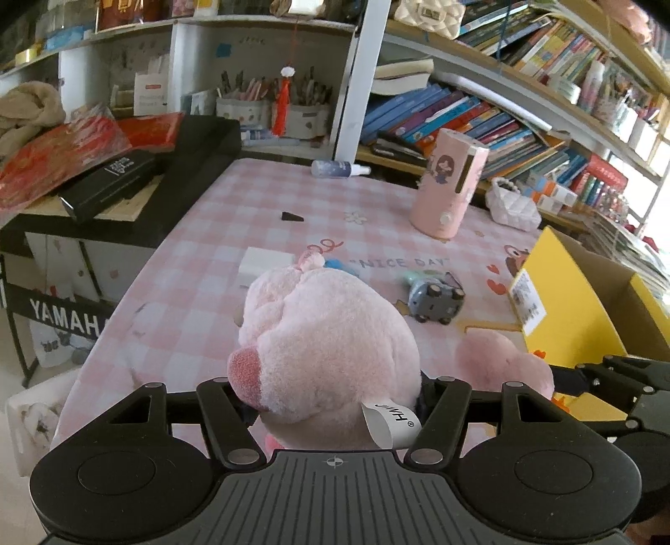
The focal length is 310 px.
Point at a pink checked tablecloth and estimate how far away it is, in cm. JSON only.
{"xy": [218, 251], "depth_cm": 34.9}
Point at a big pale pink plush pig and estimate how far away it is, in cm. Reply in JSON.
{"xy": [327, 352], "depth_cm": 9.8}
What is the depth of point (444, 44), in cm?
43.2
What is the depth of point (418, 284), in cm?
32.1
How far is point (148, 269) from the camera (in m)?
0.305
